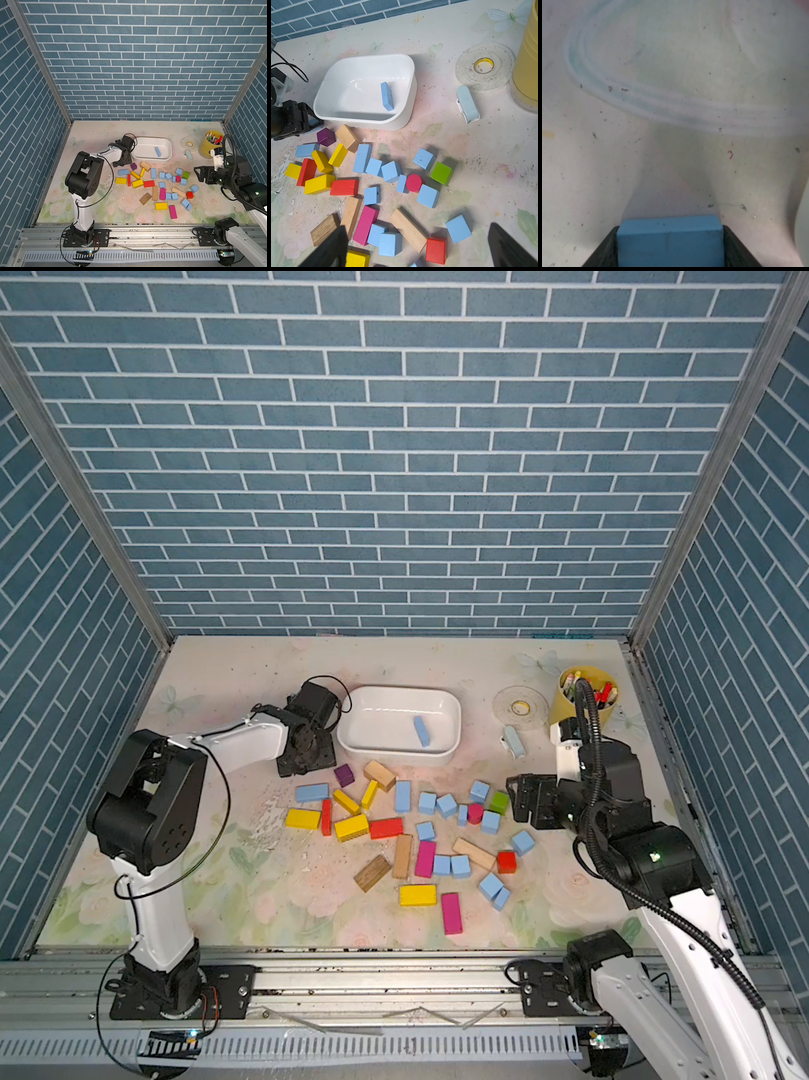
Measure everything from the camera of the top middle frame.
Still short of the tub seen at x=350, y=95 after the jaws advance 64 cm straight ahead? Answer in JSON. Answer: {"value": false}
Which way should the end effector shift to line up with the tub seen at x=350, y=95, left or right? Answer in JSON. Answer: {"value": "left"}
